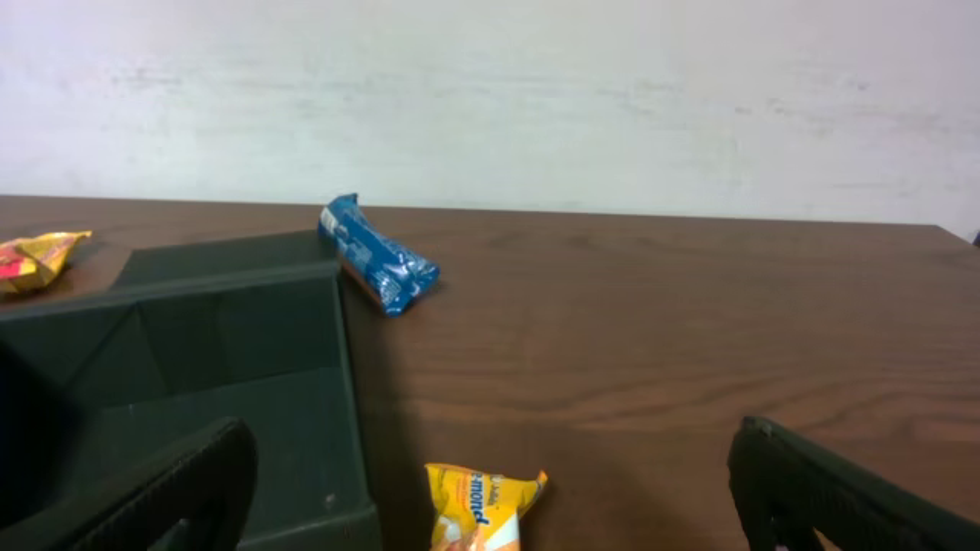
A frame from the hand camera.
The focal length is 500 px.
From the hand's current position, the blue snack packet at pixel column 395, row 274 is to the left.
The remaining forward travel before the fingers are even with the blue snack packet at pixel column 395, row 274 is 0.31 meters.
